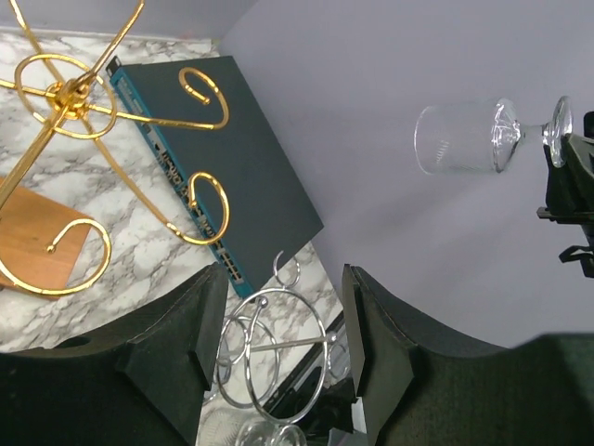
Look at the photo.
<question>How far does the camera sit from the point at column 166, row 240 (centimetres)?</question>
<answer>60.9 centimetres</answer>
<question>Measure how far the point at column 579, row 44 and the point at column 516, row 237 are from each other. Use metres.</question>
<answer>0.321 metres</answer>
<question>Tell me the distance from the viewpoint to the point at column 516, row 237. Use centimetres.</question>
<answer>67.1 centimetres</answer>
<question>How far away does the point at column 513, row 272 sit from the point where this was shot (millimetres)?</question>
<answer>696 millimetres</answer>
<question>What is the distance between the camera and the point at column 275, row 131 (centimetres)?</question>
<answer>87.8 centimetres</answer>
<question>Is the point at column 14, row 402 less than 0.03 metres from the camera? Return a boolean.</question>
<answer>false</answer>
